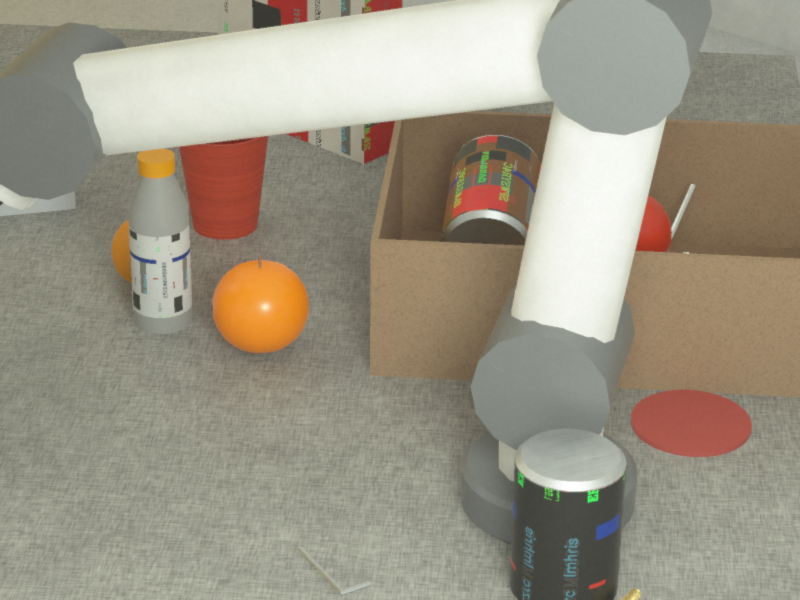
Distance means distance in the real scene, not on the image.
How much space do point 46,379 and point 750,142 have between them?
0.640 meters

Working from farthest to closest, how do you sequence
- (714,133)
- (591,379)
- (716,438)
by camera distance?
(714,133), (716,438), (591,379)

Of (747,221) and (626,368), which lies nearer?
(626,368)

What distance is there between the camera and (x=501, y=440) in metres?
1.544

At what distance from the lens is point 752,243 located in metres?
1.980

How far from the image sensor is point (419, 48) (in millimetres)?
1462

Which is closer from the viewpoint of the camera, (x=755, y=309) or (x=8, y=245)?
(x=755, y=309)

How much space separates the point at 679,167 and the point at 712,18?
3.073 metres

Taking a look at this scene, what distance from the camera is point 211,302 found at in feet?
6.183

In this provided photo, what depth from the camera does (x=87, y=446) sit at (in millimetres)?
1683

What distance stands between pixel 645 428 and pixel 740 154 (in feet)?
1.122

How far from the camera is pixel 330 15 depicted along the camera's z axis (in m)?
2.086

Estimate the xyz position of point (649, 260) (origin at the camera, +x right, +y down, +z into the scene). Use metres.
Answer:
(0.192, -0.030, 1.712)

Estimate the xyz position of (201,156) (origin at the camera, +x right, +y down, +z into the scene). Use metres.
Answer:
(-0.173, -0.125, 1.940)

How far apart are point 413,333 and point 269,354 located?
12.8 centimetres

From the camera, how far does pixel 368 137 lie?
2120 millimetres

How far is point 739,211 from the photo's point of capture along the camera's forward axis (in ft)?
6.450
